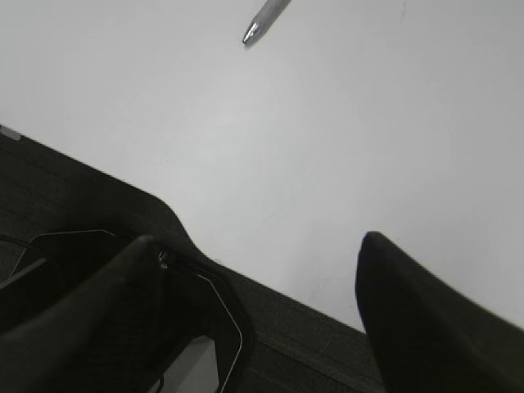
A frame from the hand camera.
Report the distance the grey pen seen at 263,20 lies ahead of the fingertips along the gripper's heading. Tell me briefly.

9.1 inches in the pointing direction.

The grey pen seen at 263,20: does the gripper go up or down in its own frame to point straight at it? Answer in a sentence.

It's up.

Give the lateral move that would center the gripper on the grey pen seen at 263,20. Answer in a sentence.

It's 0.3 inches right.

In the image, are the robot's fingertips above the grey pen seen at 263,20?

No.

